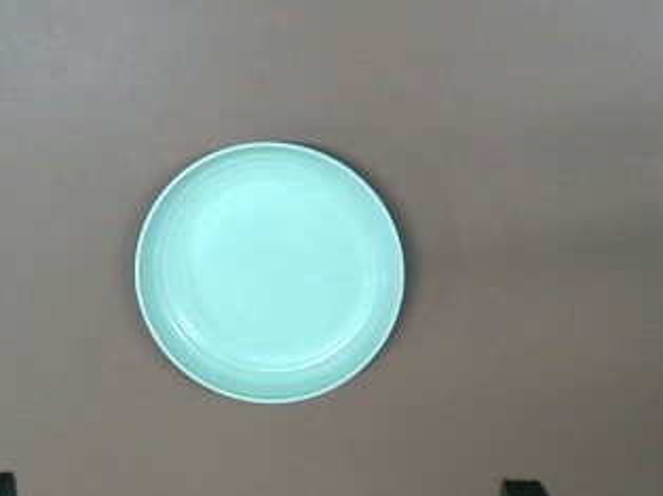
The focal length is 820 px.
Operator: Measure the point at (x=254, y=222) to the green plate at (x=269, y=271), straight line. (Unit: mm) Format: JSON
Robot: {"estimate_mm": 39}
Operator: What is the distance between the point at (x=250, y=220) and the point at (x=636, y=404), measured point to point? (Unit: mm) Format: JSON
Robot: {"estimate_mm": 340}
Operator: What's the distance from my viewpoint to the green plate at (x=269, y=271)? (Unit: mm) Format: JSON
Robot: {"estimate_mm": 629}
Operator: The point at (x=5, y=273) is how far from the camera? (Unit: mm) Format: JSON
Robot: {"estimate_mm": 632}
